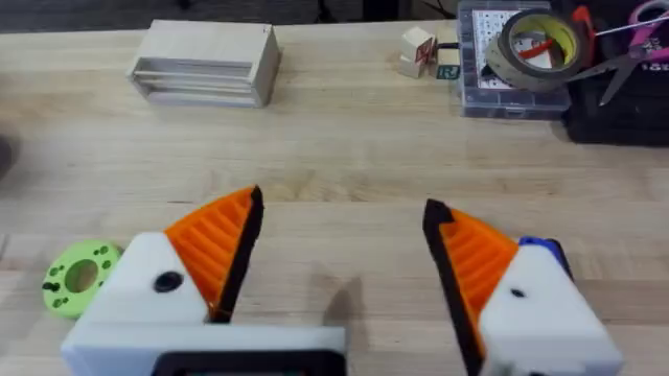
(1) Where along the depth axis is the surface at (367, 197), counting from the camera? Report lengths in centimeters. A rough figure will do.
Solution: 47 cm
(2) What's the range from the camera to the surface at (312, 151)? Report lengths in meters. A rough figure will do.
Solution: 0.51 m
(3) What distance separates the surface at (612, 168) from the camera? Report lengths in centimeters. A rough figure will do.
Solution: 47 cm
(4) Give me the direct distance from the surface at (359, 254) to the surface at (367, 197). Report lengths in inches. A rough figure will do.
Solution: 3 in
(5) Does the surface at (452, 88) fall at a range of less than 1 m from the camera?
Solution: yes
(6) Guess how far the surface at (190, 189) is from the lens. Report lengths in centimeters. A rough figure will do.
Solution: 49 cm
